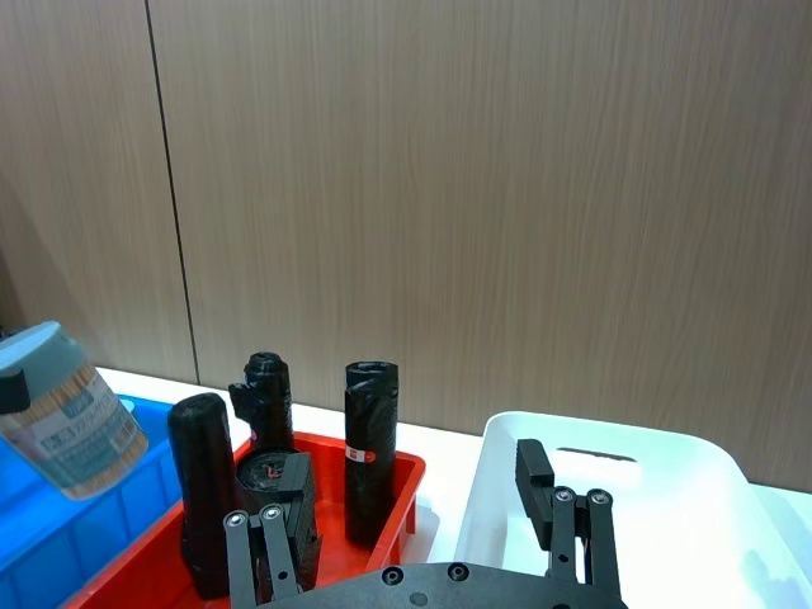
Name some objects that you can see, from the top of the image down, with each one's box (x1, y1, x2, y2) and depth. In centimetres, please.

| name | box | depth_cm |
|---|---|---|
| black cylindrical bottle | [228, 351, 293, 450] | 44.0 |
| black cylindrical bottle | [345, 362, 398, 546] | 41.3 |
| black cylindrical bottle | [167, 393, 239, 599] | 35.1 |
| blue plastic bin | [0, 396, 180, 609] | 37.0 |
| white plastic bin | [455, 412, 812, 609] | 41.9 |
| red plastic bin | [66, 433, 425, 609] | 36.7 |

